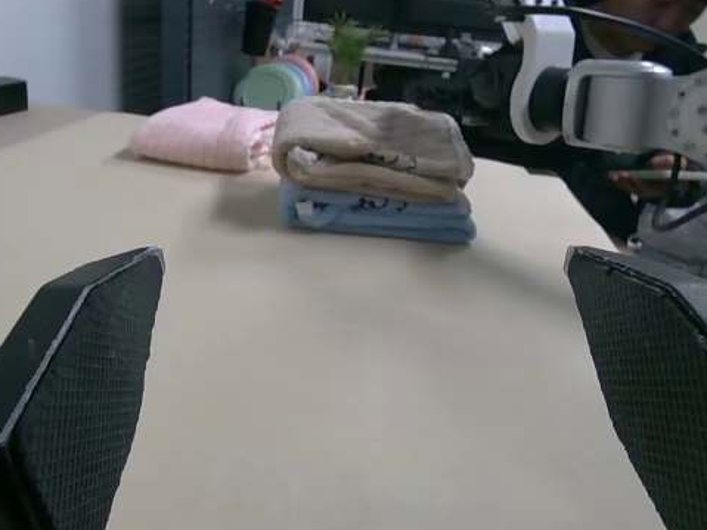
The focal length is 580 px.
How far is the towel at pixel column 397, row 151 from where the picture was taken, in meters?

0.455 m

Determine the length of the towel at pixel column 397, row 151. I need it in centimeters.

15.2 cm

